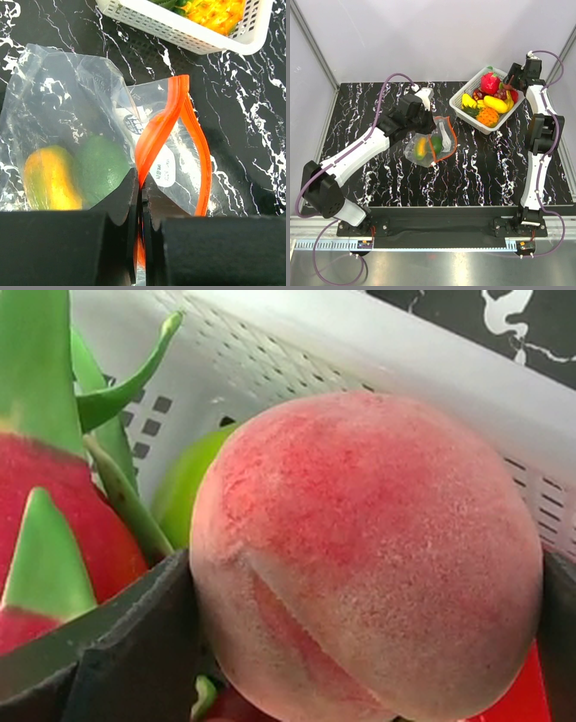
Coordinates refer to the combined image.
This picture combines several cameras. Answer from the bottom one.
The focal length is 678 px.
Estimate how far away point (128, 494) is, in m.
0.174
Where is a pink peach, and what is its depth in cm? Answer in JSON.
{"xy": [364, 557], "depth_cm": 11.3}
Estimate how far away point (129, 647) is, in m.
0.096
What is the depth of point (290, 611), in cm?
11.5
